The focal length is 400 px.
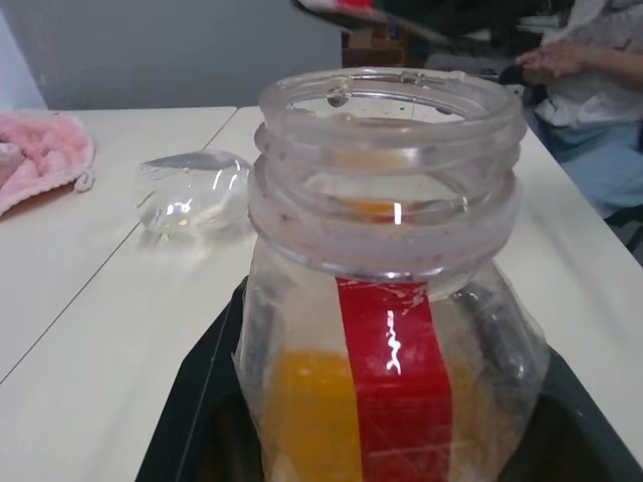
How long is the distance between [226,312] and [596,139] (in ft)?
3.841

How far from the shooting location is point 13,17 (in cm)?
65.6

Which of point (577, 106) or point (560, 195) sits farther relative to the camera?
point (577, 106)

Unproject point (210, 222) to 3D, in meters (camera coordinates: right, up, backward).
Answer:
(-0.092, 0.015, -0.325)

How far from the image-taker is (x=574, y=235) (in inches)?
12.28

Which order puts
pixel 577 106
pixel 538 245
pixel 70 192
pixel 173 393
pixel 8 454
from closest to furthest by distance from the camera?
pixel 173 393 < pixel 8 454 < pixel 538 245 < pixel 70 192 < pixel 577 106

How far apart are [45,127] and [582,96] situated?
1.120m

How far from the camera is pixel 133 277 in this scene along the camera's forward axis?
0.985 ft

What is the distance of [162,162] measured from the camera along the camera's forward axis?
1.062 ft

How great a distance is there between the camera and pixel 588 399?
2.49 inches

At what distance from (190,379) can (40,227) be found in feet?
1.285

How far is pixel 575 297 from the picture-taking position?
0.849 feet

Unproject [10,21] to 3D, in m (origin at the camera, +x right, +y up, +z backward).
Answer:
(-0.527, 0.370, -0.661)

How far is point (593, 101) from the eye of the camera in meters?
0.969

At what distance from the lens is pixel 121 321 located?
0.864ft

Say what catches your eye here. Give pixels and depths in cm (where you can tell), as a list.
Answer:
- red label strip (390, 387)
- person (588, 75): 96.4 cm
- glass (190, 194)

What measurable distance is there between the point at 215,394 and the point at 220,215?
0.894ft

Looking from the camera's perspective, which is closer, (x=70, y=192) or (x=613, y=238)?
(x=613, y=238)
